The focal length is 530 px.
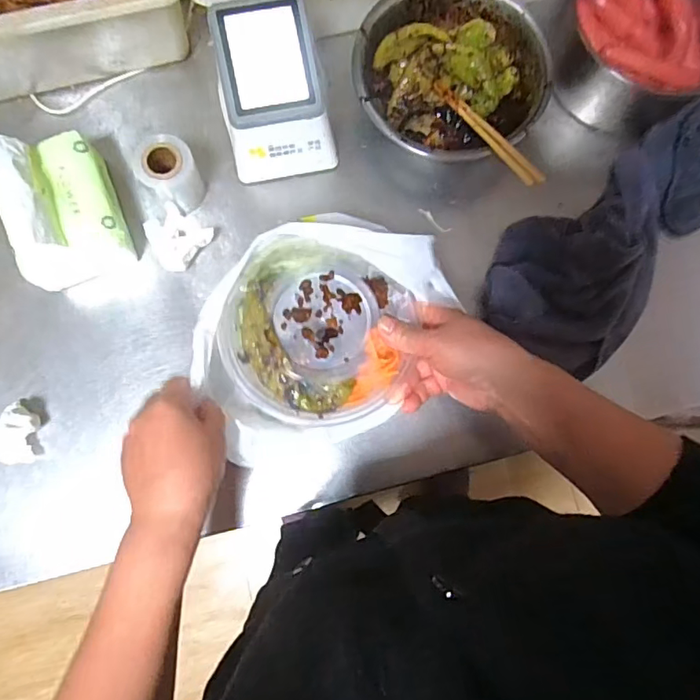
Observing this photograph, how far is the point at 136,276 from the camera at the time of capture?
0.51m

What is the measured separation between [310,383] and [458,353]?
0.12 meters

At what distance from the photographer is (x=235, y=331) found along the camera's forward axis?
1.426 ft

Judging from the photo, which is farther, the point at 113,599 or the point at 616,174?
the point at 616,174

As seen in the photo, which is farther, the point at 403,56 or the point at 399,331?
the point at 403,56

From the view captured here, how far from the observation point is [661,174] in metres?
0.51

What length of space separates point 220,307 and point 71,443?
0.21 metres

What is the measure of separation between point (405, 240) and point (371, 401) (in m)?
0.14

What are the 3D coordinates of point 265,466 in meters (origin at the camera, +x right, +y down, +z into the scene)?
(-0.195, 0.269, 1.231)

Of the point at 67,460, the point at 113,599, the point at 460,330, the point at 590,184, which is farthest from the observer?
the point at 590,184

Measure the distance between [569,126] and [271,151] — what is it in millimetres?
321

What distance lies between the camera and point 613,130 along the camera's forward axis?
0.53 metres

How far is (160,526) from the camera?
33.9 cm

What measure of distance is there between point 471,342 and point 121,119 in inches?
16.62

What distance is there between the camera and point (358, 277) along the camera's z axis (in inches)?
17.46

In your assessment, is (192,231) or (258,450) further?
(258,450)

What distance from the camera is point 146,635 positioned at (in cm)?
31.6

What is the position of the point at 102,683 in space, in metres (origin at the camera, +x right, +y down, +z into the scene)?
(-0.139, 0.187, 0.302)

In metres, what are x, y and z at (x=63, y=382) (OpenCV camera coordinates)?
(-0.271, 0.030, 0.502)

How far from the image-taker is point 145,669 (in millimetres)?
310

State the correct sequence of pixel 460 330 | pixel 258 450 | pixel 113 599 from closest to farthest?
pixel 113 599 → pixel 460 330 → pixel 258 450

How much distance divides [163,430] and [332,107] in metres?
0.38

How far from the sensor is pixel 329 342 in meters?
0.44
